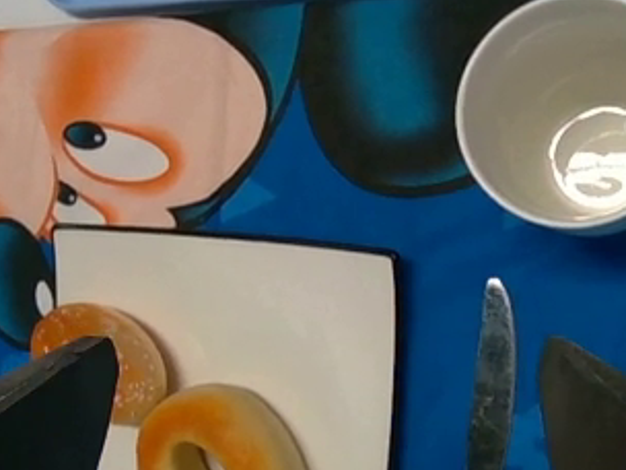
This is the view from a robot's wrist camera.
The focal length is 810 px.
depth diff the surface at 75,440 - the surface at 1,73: -40.2 centimeters
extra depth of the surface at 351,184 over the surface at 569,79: 8.7 centimeters
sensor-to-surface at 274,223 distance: 43.5 centimeters
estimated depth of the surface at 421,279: 39.4 centimeters
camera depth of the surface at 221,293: 43.3 centimeters
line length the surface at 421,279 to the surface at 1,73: 31.6 centimeters
